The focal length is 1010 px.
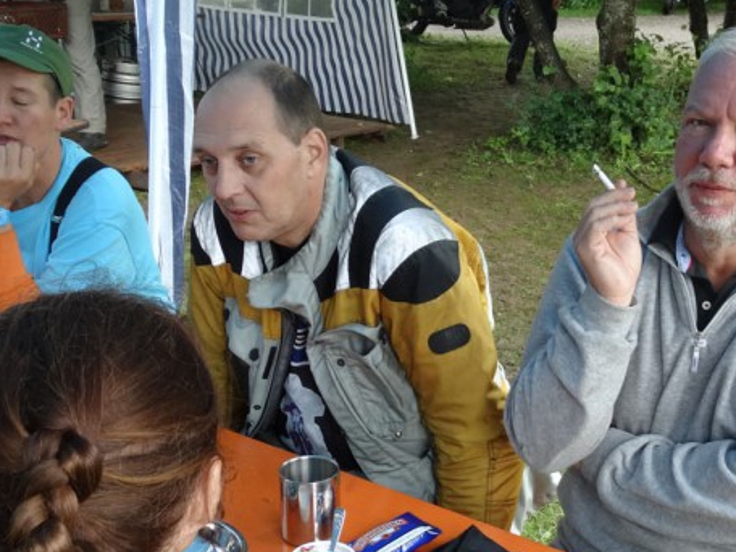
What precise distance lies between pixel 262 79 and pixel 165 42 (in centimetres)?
219

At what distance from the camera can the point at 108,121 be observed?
30.1 feet

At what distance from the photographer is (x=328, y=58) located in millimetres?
9018

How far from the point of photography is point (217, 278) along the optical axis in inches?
107

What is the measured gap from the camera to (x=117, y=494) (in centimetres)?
114

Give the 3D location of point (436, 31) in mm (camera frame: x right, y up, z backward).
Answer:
(1063, 3692, -15454)

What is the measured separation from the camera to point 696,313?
2149 mm

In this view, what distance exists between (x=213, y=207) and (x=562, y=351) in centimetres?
104

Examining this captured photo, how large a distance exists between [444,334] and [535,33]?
697 cm

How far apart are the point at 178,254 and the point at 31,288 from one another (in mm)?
2179

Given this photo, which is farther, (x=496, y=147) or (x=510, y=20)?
(x=510, y=20)

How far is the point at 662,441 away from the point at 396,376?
687 millimetres

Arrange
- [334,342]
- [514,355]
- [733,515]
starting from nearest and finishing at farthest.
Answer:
1. [733,515]
2. [334,342]
3. [514,355]

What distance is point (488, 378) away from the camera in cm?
242

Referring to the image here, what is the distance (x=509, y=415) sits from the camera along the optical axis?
2.20 meters

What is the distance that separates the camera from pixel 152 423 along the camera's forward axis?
117cm

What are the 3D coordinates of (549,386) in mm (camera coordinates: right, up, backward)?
(384, -234, -2098)

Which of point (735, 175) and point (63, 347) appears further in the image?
point (735, 175)

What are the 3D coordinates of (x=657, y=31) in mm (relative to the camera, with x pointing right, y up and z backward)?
(4669, 3933, -16059)

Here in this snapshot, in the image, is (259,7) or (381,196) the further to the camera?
(259,7)

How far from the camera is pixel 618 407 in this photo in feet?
7.26

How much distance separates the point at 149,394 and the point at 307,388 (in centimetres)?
145

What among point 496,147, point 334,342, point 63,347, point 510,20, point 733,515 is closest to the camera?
point 63,347
